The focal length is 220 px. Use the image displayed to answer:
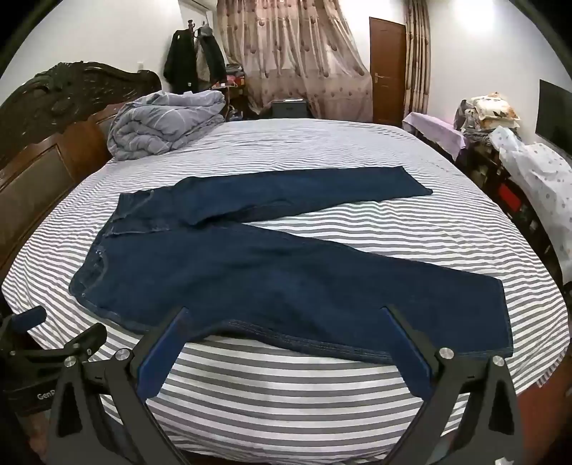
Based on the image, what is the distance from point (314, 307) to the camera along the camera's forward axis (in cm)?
29.4

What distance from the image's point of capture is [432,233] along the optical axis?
41.2cm

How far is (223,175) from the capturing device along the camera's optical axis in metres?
0.632

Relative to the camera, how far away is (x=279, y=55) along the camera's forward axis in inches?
95.70

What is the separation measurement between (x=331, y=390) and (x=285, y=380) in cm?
5.7

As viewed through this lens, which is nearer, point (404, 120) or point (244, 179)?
point (244, 179)

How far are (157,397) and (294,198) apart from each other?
0.462 metres

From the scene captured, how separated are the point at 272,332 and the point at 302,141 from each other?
2.693 feet

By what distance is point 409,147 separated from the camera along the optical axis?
0.926 metres

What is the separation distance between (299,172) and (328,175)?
0.083 m

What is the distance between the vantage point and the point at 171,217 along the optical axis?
1.469 ft

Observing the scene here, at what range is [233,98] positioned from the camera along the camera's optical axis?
268.9cm

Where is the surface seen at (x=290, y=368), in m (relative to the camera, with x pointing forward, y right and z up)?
(0.240, 0.008, -0.153)

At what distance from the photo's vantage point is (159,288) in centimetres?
31.4

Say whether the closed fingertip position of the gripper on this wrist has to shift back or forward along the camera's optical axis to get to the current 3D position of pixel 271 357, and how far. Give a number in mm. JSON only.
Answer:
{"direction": "forward", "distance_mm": 123}

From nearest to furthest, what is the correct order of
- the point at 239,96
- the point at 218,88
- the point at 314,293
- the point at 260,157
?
the point at 314,293 < the point at 260,157 < the point at 218,88 < the point at 239,96

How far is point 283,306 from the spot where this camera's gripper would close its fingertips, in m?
0.170

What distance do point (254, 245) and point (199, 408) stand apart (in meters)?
0.276

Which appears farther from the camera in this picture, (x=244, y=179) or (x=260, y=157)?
(x=260, y=157)

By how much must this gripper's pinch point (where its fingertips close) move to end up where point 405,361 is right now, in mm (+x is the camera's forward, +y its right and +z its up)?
(-54, 51, -14)

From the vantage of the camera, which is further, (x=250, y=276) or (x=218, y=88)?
(x=218, y=88)

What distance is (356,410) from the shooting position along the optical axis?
189 millimetres

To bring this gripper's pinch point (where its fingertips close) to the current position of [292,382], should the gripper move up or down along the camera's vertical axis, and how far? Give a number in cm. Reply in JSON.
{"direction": "down", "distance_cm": 12.8}

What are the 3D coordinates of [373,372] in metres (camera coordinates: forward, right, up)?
(0.224, 0.110, -0.159)

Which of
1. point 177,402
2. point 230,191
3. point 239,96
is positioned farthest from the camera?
point 239,96

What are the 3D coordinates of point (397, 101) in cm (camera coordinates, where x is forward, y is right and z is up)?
(278.2, 188.7, 234.7)

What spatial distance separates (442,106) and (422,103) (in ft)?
1.498
